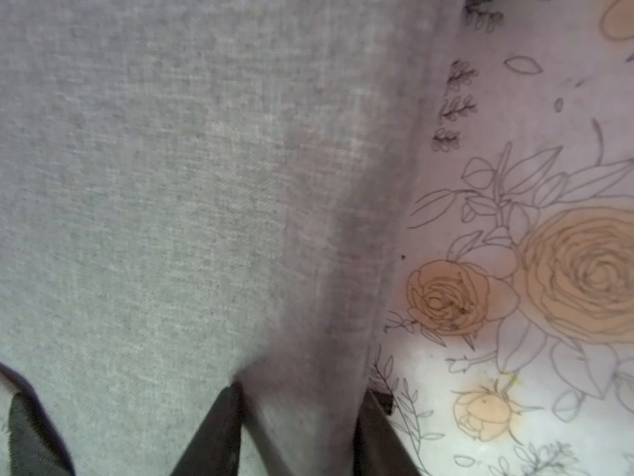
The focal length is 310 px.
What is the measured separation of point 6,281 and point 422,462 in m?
0.179

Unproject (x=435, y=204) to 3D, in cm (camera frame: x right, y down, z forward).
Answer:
(4.1, -1.1, 11.3)

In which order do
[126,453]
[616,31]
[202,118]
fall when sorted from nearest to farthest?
[202,118] → [616,31] → [126,453]

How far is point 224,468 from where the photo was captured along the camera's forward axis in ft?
0.213

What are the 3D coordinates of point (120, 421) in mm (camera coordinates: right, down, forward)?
(-71, 62, 109)

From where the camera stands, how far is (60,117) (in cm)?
8.2

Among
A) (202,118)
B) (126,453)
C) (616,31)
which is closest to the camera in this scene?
(202,118)

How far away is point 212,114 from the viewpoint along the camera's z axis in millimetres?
67

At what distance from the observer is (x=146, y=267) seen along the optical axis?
86 mm

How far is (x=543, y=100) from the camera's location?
3.81 inches

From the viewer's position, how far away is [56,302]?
4.12 inches

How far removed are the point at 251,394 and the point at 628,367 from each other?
11.2 cm

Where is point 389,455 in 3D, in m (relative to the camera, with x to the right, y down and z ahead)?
(0.015, 0.042, 0.068)

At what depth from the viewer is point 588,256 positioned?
0.324 feet

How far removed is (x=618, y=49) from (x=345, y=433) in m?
0.118

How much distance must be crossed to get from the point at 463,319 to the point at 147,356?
0.352 ft

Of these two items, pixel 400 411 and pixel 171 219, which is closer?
pixel 171 219

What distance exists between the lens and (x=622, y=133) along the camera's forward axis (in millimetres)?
91

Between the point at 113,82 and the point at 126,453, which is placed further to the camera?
the point at 126,453

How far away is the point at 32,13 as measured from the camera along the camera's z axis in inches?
3.00

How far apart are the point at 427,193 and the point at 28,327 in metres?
0.162

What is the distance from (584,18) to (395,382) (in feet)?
0.409

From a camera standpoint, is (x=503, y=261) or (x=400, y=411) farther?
(x=400, y=411)
